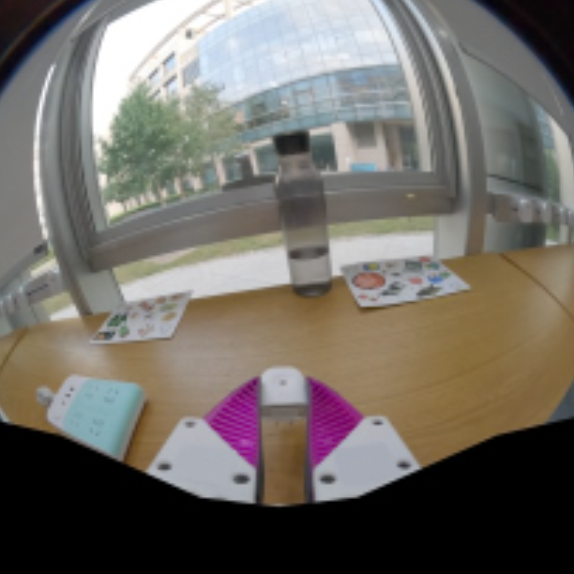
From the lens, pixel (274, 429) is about twenty centimetres away.
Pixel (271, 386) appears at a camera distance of fourteen centimetres.
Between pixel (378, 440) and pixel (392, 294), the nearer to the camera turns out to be pixel (378, 440).
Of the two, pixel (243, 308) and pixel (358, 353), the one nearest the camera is pixel (358, 353).
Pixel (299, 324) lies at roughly thirty-four centimetres from the camera.
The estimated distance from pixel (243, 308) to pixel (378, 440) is thirty-four centimetres.
